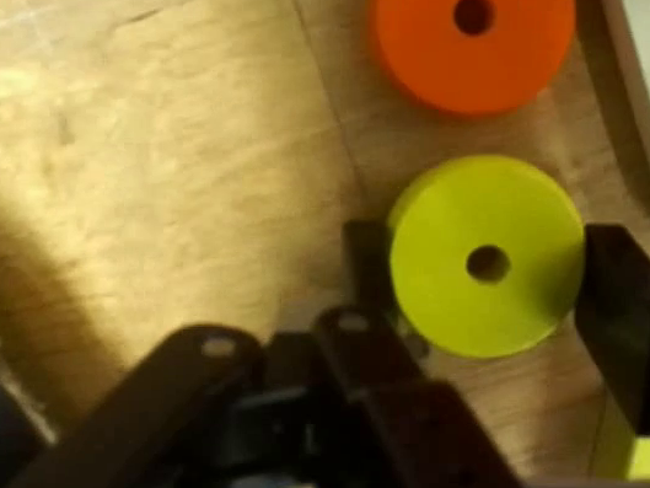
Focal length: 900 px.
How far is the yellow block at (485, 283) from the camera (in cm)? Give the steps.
Physical span: about 3.5 cm
Endpoints: (485, 156), (485, 357)
Span in pixels = 357 - 156 = 201 px
Depth = focal length * physical span / span in pixels = 900 * 3.5 / 201 = 15.7 cm
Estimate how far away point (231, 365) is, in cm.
11.4
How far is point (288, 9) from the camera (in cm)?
17.0
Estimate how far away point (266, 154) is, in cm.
17.4
